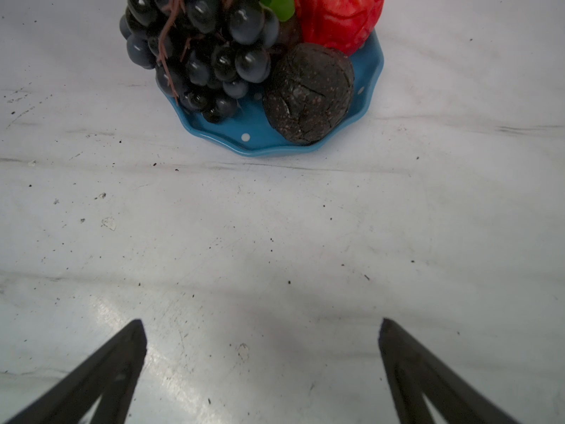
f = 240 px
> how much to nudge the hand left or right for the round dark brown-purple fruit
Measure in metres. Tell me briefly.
0.028 m to the right or so.
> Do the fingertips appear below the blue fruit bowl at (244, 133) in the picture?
Yes.
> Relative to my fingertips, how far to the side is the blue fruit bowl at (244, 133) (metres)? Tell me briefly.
0.016 m to the left, roughly.
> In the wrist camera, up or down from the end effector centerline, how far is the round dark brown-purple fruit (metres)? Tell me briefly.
Just 0.078 m up.
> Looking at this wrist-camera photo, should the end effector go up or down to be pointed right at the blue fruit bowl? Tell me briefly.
Head up to aim at the blue fruit bowl.
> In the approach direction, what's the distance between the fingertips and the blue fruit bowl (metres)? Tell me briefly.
0.140 m ahead.
